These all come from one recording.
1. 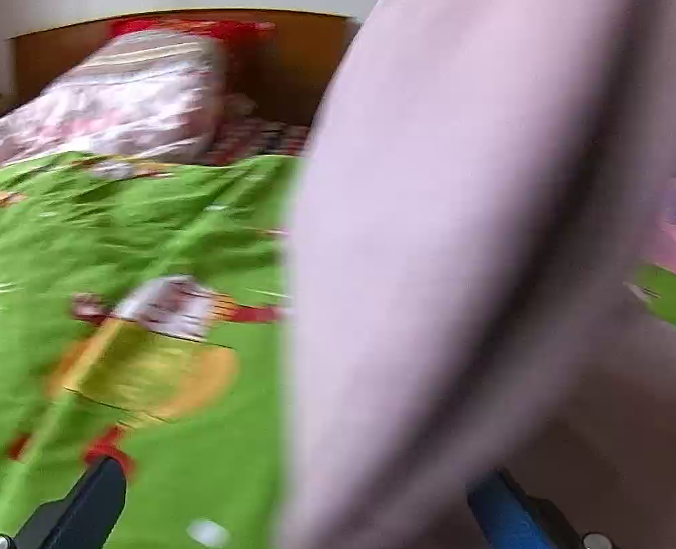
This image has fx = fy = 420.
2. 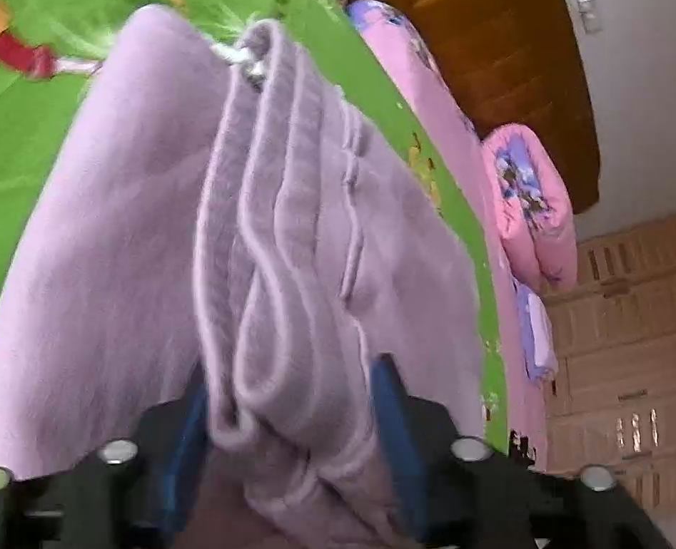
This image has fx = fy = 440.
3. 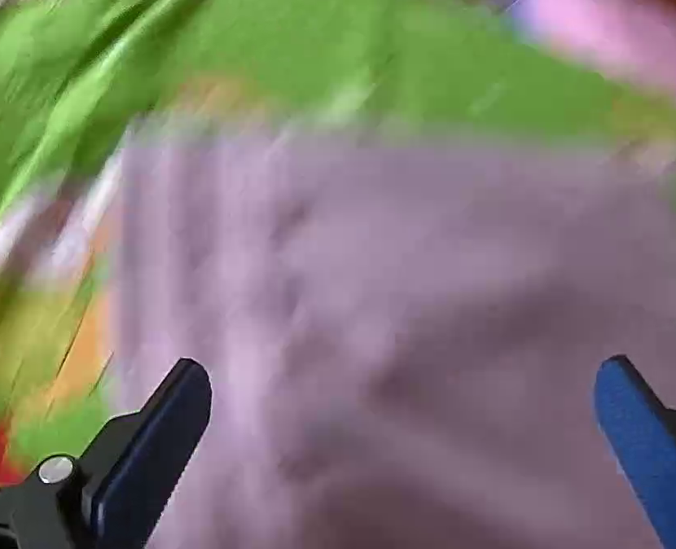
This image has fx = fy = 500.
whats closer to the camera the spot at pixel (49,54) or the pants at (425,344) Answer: pants at (425,344)
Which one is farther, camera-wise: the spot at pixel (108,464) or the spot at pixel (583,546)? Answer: spot at pixel (583,546)
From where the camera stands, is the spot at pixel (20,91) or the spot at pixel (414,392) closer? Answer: spot at pixel (414,392)
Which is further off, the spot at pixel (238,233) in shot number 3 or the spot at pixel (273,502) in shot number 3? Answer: spot at pixel (238,233) in shot number 3
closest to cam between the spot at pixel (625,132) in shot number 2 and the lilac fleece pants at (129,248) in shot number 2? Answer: lilac fleece pants at (129,248) in shot number 2
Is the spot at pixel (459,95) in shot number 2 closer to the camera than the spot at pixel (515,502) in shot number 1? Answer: No
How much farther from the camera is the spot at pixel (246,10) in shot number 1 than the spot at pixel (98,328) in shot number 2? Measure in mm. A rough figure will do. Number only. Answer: 1193
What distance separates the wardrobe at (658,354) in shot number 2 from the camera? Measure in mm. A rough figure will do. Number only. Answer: 2290
